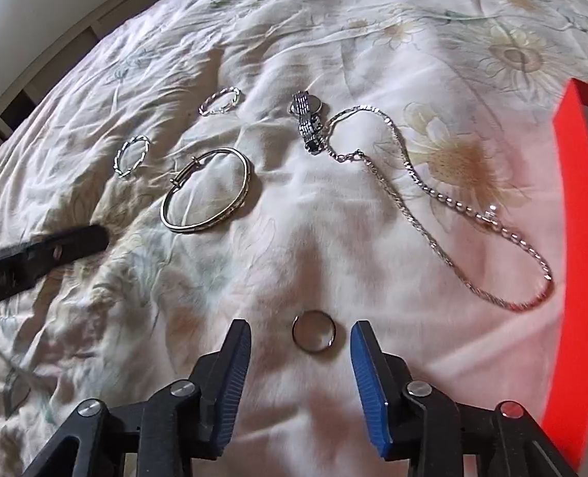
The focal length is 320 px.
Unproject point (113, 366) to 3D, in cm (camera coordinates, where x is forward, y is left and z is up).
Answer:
(16.1, 11.1, -7.8)

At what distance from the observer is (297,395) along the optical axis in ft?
0.42

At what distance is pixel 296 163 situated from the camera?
19.5 centimetres

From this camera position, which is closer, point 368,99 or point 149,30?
point 368,99

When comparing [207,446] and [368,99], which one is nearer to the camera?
[207,446]

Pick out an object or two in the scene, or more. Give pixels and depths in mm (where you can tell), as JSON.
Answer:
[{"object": "red box", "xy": [583, 257]}, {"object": "small dark ring", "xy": [315, 332]}, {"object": "chain necklace", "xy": [437, 201]}, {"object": "quilt", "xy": [344, 25], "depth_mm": 267}]

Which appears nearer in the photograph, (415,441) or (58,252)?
(415,441)

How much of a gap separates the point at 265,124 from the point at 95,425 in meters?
0.21

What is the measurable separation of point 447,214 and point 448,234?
1.1 cm

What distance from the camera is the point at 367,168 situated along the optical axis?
17.1cm

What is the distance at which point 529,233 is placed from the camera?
5.15 inches

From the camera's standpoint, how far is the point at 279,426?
12.3 cm

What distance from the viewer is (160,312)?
168mm

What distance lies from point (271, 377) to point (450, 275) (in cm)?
9.5

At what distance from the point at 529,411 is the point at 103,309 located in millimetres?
245

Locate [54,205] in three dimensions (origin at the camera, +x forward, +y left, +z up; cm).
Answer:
(22.2, 21.2, 3.1)

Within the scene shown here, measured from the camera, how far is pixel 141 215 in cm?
21.4

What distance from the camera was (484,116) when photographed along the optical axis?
6.45 inches
